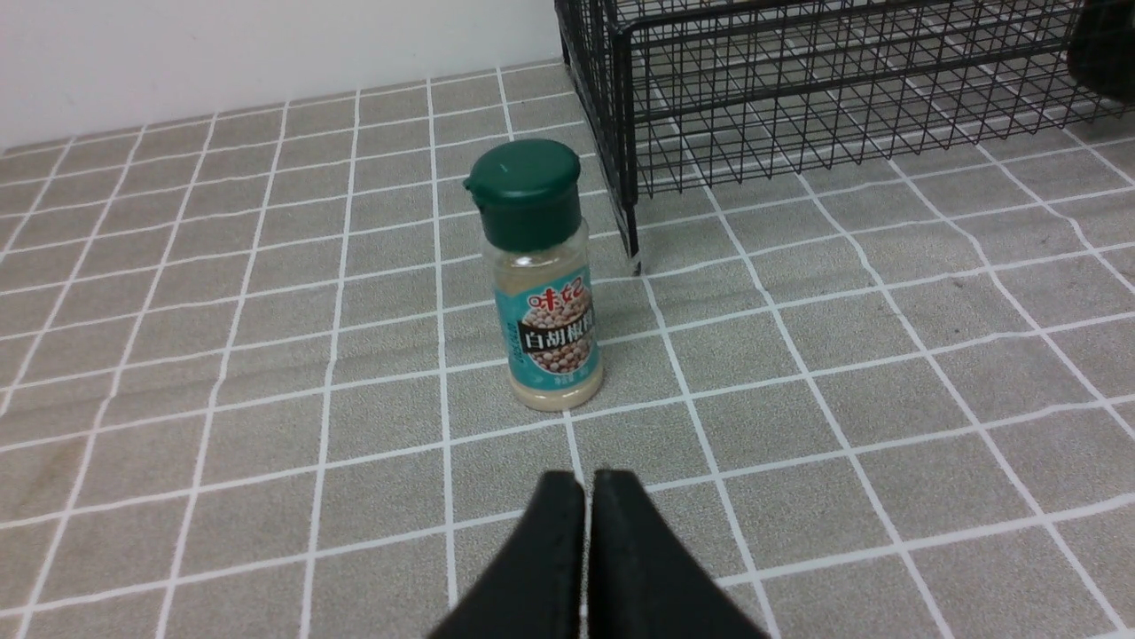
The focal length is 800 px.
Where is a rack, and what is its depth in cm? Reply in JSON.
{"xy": [715, 74], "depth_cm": 46.9}
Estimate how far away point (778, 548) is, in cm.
26.2
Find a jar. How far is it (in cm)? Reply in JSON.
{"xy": [521, 180], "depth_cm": 25.3}
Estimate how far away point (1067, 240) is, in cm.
36.1
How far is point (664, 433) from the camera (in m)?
0.30
